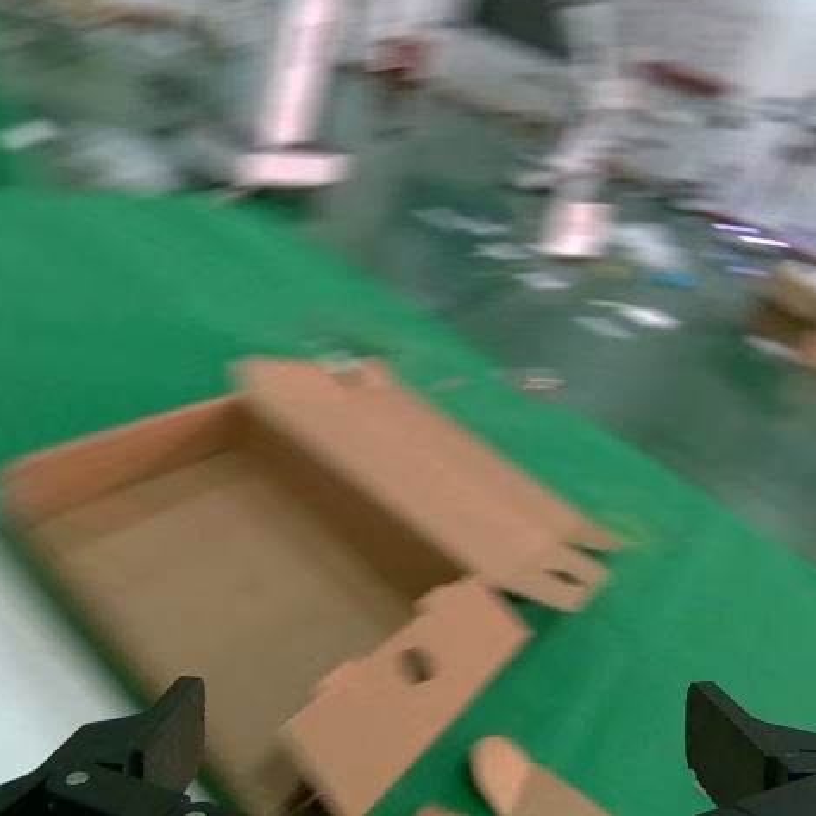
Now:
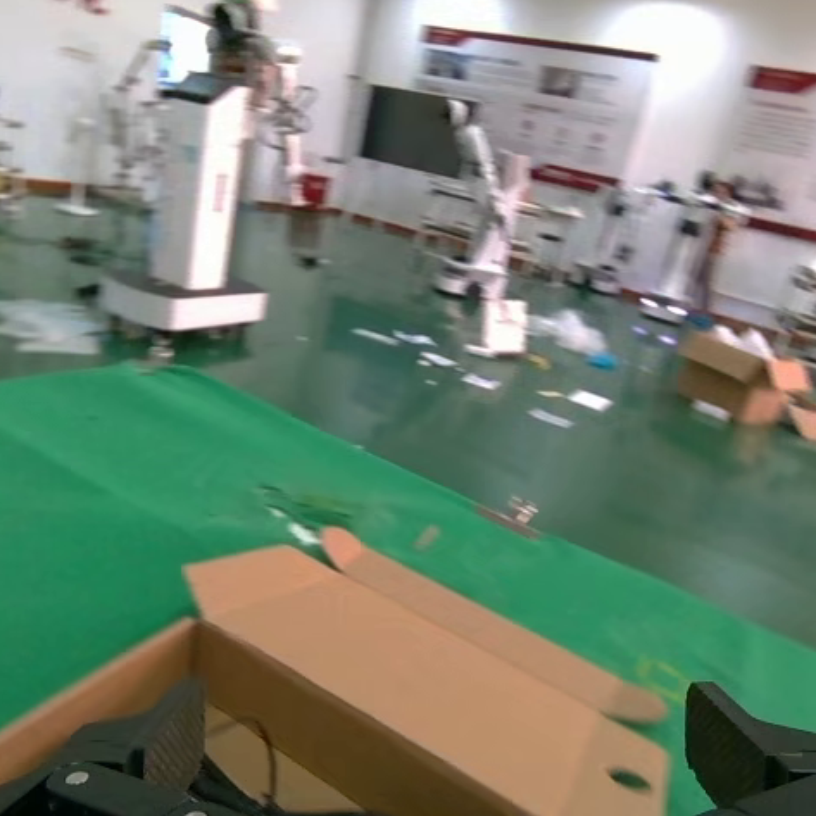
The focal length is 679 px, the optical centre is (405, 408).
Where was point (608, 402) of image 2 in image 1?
[671, 322]
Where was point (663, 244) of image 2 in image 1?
[770, 167]
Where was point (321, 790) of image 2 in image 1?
[318, 538]
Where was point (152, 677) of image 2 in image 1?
[200, 431]
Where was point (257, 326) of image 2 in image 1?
[334, 190]
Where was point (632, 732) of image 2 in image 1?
[583, 555]
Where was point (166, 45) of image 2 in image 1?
out of view
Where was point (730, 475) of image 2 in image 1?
[775, 414]
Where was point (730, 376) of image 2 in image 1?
[804, 317]
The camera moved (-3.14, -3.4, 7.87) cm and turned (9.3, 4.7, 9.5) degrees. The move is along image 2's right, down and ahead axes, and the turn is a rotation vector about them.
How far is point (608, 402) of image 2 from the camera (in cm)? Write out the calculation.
Same point in image 1: (671, 322)
Lens distortion: small
Without the rotation = (671, 322) rotated by (-9.3, -4.7, -9.5) degrees = (598, 397)
Shift in x = 598 - 608 = -10 px
Pixels from centre = 598 - 405 = 193 px
Depth = (focal length × move right - pixels from centre × move ahead) / shift = (679 × (-3.14) - 193 × 7.87) / (-10) = (-2132.06 - 1518.91) / (-10) = -3650.97 / (-10) = 365.1 cm
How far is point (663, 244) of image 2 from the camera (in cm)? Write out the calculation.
Same point in image 1: (770, 167)
Lens distortion: small
Without the rotation = (770, 167) rotated by (-9.3, -4.7, -9.5) degrees = (654, 244)
Shift in x = 654 - 663 = -9 px, too small to triangulate
Estimated depth ≈ 546.1 cm
